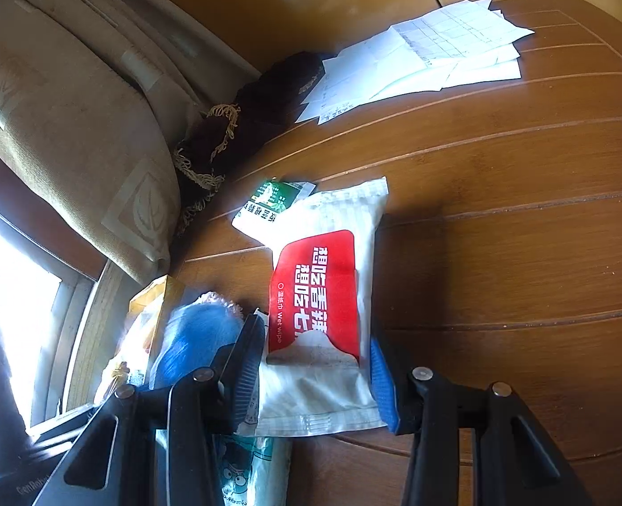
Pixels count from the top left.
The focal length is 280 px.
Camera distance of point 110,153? Depth: 11.2 inches.
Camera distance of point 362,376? Depth: 3.8 inches.
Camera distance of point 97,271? Depth: 13.3 inches.
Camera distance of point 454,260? Depth: 5.2 inches.
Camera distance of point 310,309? Depth: 4.3 inches.
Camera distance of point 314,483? Depth: 4.4 inches.
